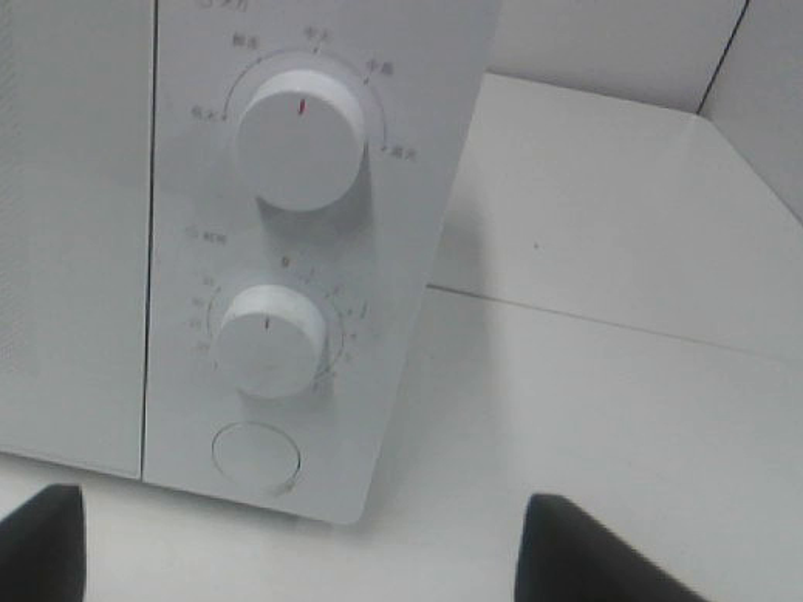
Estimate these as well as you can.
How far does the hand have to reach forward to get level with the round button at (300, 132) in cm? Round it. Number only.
12
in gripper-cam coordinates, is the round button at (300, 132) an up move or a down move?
up
